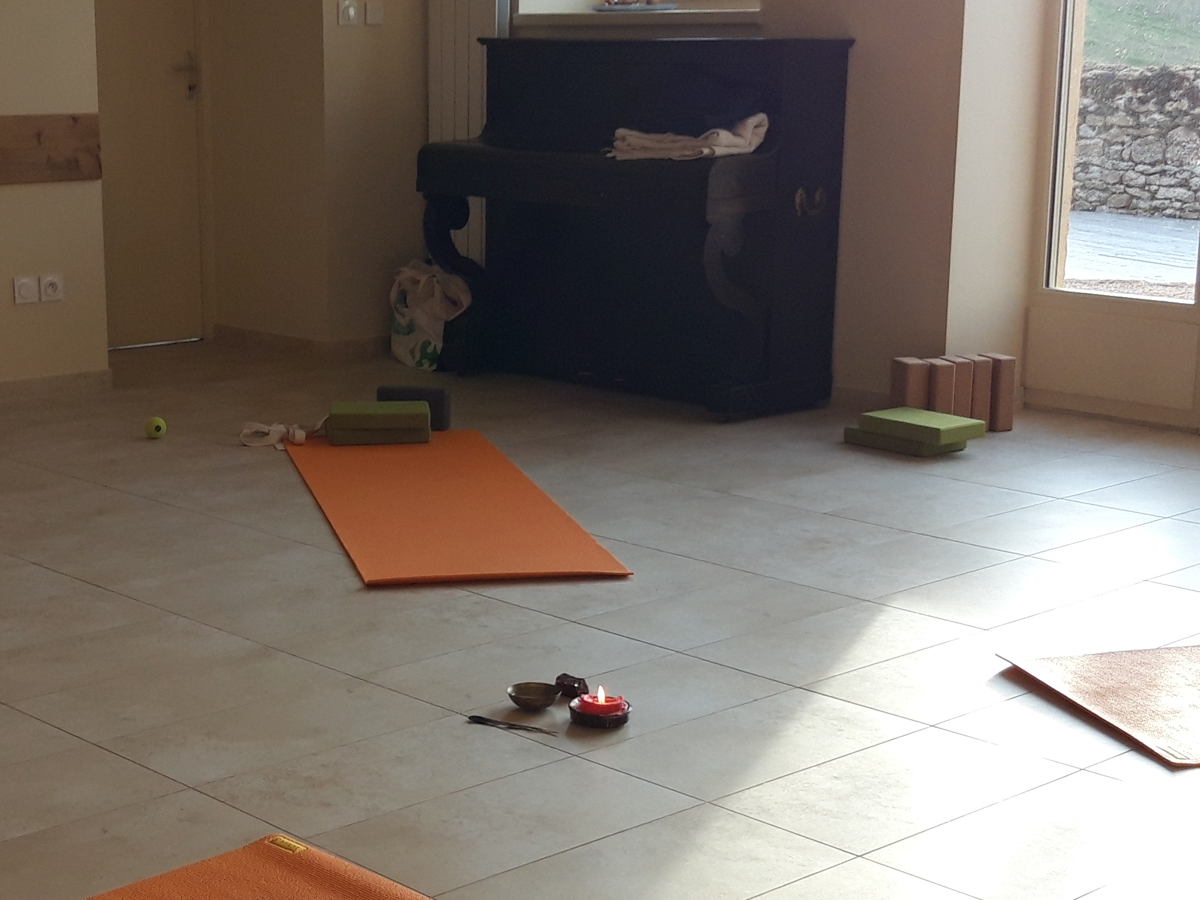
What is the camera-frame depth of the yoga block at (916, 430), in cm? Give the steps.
Edge pixels: (858, 418), (982, 436)
Actual size across the view: about 37.7 cm
Apparent size = sqrt((982 - 858)^2 + (436 - 418)^2) = 125 px
Focal length: about 2090 px
Distance = focal length * actual size / apparent size = 2090 * 37.7 / 125 = 630.3 cm
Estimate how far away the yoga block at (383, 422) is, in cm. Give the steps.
Edge pixels: (324, 424), (430, 422)
Actual size across the view: about 32.9 cm
Apparent size = sqrt((430 - 324)^2 + (424 - 422)^2) = 106 px
Distance = focal length * actual size / apparent size = 2090 * 32.9 / 106 = 648.7 cm
